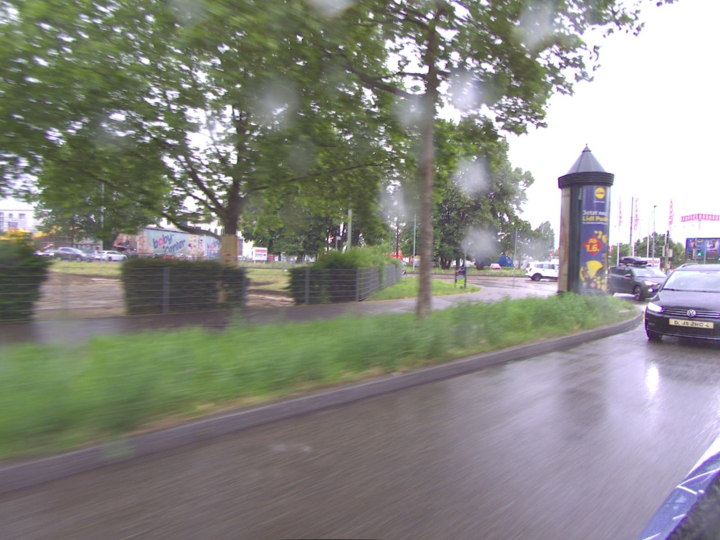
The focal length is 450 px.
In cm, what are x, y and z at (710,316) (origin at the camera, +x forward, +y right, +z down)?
(907, 674, 85)

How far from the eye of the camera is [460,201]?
63.7 m

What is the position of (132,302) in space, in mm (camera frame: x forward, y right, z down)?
(12299, -6462, 887)

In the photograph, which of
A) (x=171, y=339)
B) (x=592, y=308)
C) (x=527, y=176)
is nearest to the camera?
(x=171, y=339)

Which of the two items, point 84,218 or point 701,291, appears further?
point 84,218

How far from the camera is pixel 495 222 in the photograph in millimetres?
64639

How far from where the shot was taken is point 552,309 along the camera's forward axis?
1049 centimetres

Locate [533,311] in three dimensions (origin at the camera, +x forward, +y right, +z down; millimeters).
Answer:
(11582, 4373, 1002)

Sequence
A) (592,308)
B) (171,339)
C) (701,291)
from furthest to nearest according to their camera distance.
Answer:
(592,308) → (701,291) → (171,339)

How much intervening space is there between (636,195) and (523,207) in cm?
1559

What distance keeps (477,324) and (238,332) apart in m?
4.52

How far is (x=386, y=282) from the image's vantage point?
25072mm

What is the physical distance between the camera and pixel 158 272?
12.4 metres

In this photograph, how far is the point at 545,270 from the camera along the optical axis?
134 feet

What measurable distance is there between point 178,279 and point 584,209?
1297cm

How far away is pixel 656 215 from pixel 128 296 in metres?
80.5

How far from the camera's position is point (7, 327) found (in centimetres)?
923

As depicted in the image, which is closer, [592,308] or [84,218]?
[592,308]

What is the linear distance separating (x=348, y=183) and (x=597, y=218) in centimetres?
878

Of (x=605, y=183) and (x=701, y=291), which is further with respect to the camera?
(x=605, y=183)

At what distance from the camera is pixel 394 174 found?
50.8 feet

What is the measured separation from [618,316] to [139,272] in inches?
515

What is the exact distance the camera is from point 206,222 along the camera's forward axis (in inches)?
675
